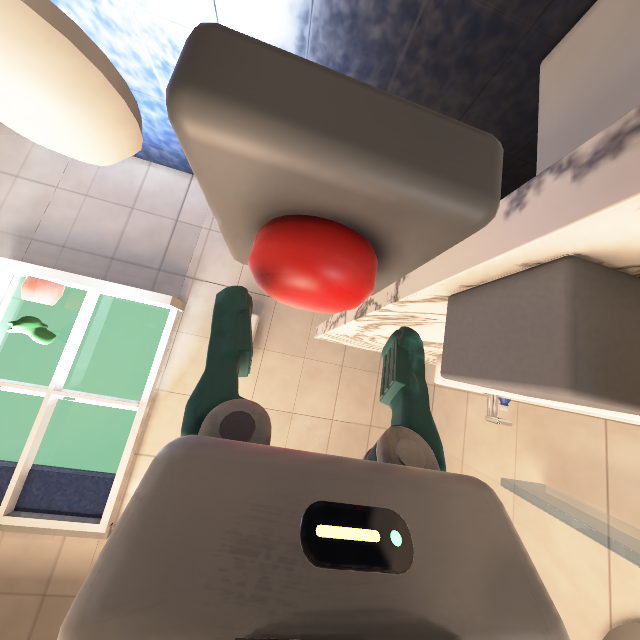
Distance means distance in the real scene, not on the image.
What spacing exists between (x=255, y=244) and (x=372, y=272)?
2.23 inches

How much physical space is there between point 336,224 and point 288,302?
0.170ft

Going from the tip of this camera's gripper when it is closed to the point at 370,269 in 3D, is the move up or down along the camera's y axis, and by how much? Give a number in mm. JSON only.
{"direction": "up", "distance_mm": 25}

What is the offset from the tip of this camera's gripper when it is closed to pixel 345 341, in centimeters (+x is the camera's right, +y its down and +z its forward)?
(9.7, 8.2, 76.3)

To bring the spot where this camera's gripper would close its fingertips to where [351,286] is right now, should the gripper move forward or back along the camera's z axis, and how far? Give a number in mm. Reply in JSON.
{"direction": "back", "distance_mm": 20}

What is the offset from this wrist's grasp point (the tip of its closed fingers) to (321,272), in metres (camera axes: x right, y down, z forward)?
(-0.001, -0.021, -0.028)

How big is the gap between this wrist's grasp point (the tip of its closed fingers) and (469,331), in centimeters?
16.0

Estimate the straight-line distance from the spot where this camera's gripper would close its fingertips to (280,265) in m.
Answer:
0.04

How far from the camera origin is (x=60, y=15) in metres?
0.05

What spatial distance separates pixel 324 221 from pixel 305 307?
0.05m

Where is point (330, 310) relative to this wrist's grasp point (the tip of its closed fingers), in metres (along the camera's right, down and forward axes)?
(0.005, -0.007, 0.006)

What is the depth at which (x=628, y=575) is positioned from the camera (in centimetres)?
57.1

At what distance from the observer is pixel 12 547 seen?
1058mm

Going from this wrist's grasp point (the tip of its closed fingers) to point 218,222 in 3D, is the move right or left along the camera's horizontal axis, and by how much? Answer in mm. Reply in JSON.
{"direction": "left", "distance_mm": 55}

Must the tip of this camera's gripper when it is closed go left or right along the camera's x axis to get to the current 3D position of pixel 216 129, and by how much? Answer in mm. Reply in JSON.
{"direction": "left", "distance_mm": 32}

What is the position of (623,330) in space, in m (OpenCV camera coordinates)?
(0.188, 0.007, 0.142)

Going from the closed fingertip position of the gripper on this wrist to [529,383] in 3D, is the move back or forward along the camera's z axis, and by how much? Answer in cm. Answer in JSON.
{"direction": "forward", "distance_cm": 2.7}

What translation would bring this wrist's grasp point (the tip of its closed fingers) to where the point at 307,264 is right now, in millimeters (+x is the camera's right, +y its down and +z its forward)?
(-6, -24, -29)

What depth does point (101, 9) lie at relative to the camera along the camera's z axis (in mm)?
771

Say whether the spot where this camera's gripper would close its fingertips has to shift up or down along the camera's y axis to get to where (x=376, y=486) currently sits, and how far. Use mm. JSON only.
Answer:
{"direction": "down", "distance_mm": 30}
